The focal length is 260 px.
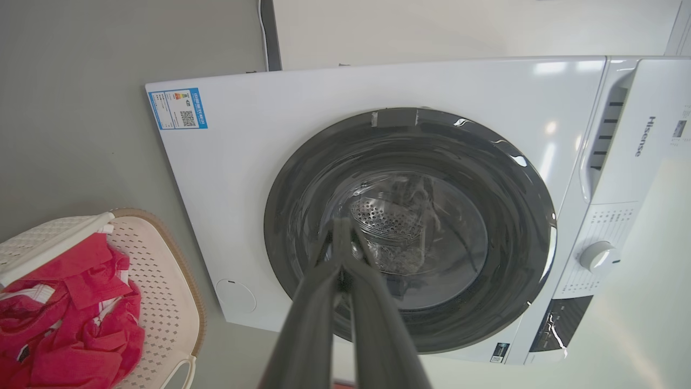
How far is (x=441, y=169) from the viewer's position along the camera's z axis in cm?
40.6

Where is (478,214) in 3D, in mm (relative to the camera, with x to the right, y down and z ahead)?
(213, 14, 423)

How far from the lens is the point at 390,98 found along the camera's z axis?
0.376 meters

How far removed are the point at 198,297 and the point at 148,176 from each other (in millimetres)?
248

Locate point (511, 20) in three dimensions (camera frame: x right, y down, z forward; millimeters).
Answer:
(263, -294, 405)

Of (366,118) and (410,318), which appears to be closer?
(366,118)

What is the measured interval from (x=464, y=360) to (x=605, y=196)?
0.414 meters

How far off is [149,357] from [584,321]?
0.782m

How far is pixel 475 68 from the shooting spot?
345 mm

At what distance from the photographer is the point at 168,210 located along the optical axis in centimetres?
52.2

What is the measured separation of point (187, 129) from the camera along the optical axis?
43.0cm

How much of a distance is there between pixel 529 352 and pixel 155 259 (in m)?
0.692

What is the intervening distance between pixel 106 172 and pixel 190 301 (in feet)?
0.800

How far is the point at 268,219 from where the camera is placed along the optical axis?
450 millimetres

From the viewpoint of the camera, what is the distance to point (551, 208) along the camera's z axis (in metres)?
0.384

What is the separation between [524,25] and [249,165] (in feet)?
1.628

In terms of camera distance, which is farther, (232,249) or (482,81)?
(232,249)

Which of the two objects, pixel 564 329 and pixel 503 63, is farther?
pixel 564 329

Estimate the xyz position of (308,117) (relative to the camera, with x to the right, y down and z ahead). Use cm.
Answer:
(-5.7, -13.3, 39.9)

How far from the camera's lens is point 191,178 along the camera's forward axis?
469mm

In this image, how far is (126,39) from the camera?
41.8 cm
